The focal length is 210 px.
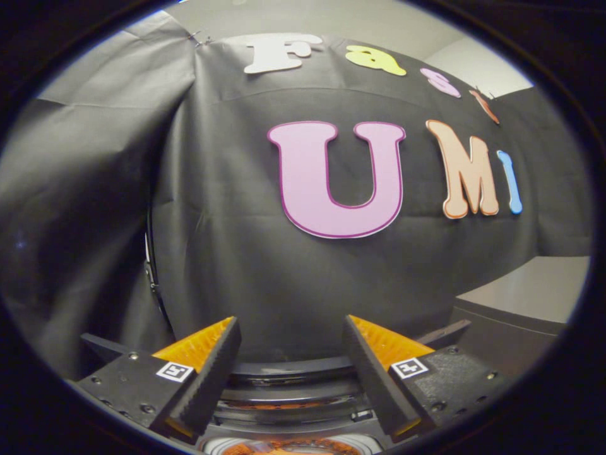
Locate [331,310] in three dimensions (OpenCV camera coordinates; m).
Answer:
(0.063, 0.203, 0.408)

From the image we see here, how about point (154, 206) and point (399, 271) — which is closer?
point (154, 206)

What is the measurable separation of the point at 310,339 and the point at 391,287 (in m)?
0.23

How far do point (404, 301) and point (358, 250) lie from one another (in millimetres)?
188

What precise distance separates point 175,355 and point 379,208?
41.7 cm

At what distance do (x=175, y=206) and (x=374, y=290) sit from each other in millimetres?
444

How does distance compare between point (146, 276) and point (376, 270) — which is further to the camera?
point (376, 270)

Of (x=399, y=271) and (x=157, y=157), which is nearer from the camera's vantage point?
(x=157, y=157)

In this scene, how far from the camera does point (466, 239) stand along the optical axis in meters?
0.41

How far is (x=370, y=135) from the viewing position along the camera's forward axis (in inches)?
15.47

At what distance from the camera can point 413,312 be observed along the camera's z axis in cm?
41.0

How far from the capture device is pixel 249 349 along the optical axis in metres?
0.40

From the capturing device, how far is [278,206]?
406 mm

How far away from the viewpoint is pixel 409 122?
1.325 ft

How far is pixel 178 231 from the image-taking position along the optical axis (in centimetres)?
32.6

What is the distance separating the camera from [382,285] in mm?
411

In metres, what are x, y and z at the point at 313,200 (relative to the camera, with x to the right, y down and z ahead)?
(0.021, -0.062, 0.404)
